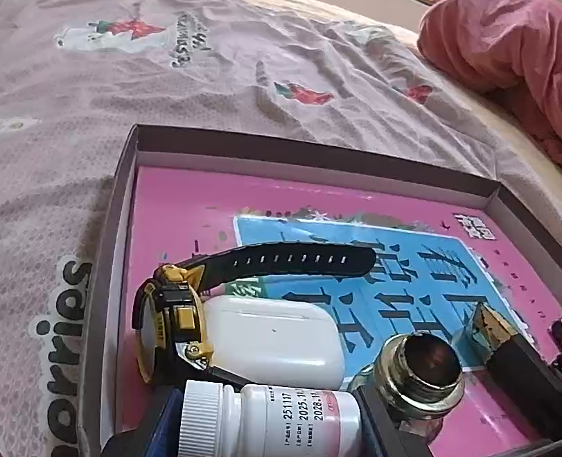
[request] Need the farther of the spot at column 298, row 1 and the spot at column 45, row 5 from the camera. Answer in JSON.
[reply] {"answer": "spot at column 298, row 1"}
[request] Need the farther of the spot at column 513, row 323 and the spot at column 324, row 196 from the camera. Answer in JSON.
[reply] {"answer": "spot at column 324, row 196"}
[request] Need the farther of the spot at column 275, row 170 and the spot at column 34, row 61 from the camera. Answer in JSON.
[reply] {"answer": "spot at column 34, row 61"}
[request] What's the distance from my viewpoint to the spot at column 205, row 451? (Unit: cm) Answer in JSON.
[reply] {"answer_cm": 8.9}
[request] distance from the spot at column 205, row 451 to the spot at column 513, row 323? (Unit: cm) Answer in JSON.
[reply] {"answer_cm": 21.9}
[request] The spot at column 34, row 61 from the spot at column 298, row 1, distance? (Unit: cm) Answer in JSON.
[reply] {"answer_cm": 124.7}
